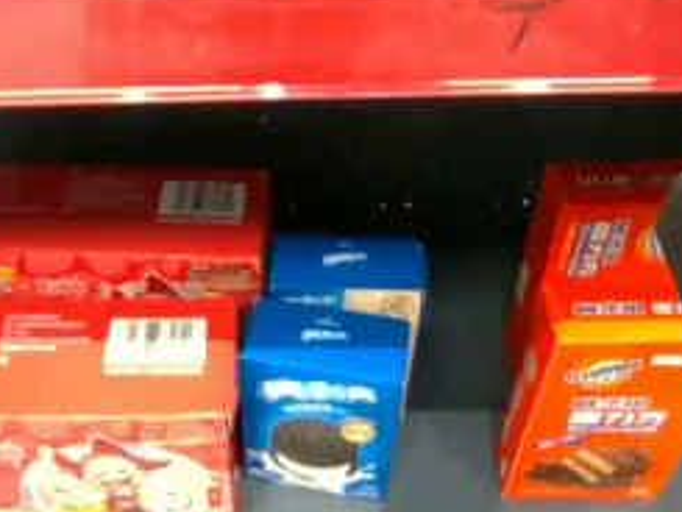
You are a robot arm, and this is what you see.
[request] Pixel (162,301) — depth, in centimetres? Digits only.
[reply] 51.6
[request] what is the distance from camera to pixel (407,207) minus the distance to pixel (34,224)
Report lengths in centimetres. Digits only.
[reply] 18.2
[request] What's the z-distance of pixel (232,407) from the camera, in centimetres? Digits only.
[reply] 48.0
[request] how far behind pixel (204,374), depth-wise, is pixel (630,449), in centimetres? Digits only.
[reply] 8.1
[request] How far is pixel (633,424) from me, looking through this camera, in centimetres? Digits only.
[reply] 54.5
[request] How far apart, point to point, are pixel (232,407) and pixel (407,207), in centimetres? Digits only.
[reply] 31.5
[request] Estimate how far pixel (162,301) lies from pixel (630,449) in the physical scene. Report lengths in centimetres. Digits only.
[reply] 28.9
